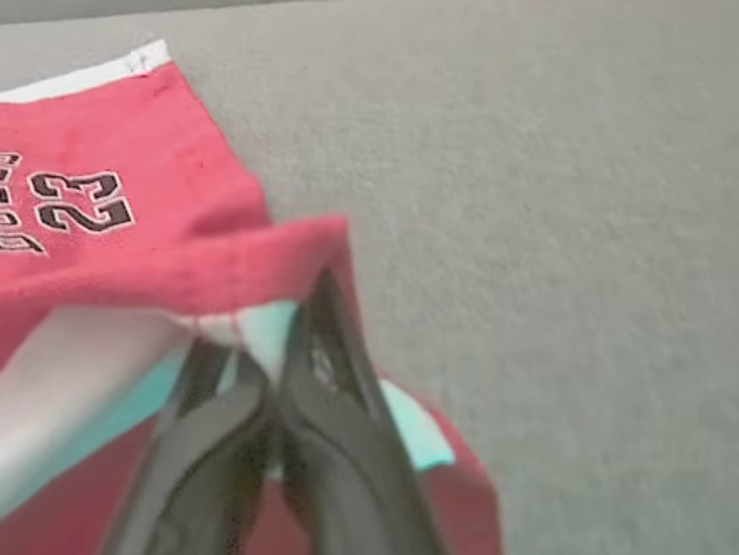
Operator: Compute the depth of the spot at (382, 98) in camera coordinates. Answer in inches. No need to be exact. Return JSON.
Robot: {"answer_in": 13}
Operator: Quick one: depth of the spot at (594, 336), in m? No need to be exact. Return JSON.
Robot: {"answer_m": 0.23}
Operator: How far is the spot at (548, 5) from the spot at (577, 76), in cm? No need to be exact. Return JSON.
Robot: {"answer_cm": 7}
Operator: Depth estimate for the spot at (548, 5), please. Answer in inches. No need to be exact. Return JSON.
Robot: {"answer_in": 15}
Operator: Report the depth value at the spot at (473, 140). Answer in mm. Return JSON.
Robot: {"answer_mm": 299}
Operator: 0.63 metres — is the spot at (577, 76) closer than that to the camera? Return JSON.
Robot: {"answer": true}
